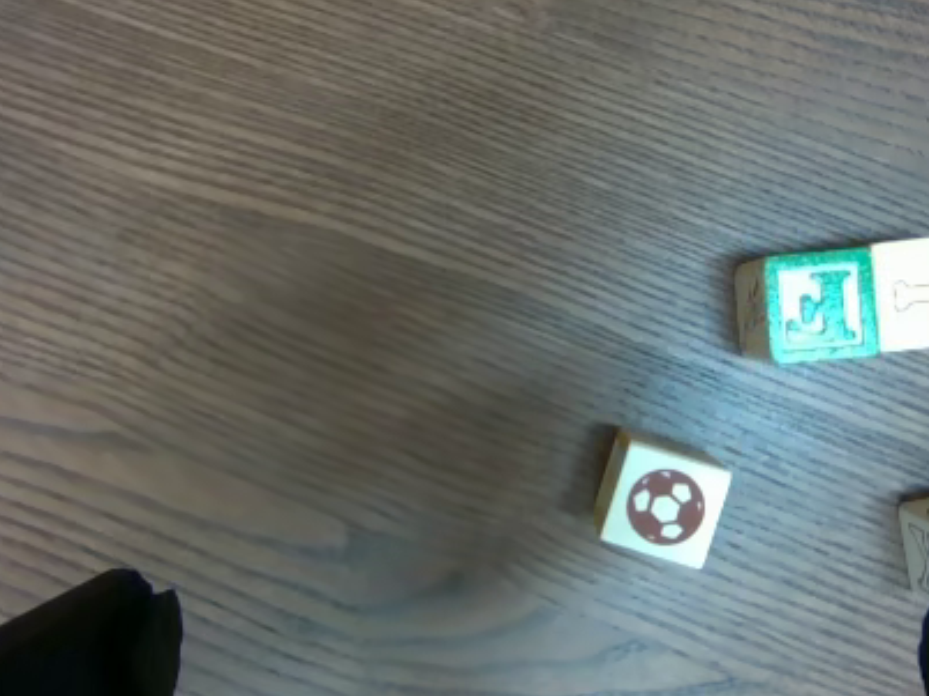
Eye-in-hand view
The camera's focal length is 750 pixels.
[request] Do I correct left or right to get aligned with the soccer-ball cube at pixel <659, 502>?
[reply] right
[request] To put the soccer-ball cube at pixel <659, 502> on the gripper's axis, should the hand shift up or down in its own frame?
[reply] down
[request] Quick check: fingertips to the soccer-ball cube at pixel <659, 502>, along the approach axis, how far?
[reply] approximately 10.0 centimeters
